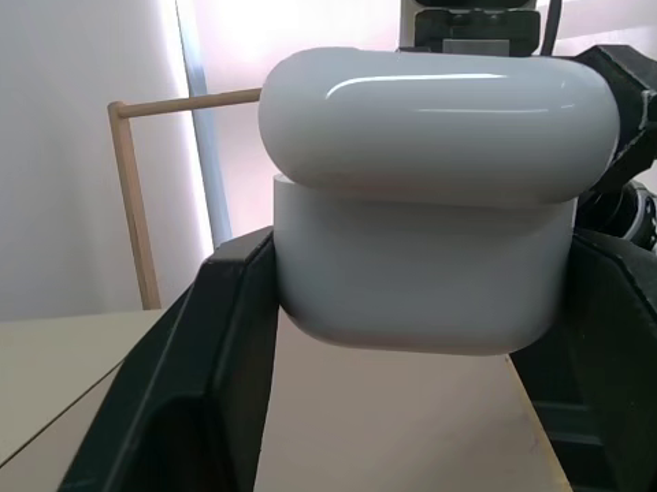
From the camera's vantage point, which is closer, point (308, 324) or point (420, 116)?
point (420, 116)

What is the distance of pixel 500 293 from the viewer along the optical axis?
86 mm

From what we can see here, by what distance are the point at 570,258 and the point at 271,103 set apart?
0.184ft

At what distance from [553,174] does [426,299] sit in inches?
1.16

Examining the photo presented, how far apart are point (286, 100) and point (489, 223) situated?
0.119 feet

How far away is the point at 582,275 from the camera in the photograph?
0.086m

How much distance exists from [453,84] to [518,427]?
355mm

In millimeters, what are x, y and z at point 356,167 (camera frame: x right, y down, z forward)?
(4, -11, 74)

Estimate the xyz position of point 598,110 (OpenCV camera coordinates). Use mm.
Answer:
(37, -18, 69)

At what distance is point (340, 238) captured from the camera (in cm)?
8.7

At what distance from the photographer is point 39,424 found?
0.483 m

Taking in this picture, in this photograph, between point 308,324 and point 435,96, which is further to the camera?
point 308,324

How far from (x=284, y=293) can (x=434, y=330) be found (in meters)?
0.027

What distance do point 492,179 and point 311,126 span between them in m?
0.026

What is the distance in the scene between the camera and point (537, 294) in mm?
86

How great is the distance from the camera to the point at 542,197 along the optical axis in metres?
0.074

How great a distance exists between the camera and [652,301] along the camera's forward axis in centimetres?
6.7

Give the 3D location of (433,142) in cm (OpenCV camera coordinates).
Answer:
(1.4, -1.4, 7.0)

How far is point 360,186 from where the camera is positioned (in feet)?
0.253

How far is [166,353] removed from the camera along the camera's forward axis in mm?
67

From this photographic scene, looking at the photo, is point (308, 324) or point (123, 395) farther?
point (308, 324)
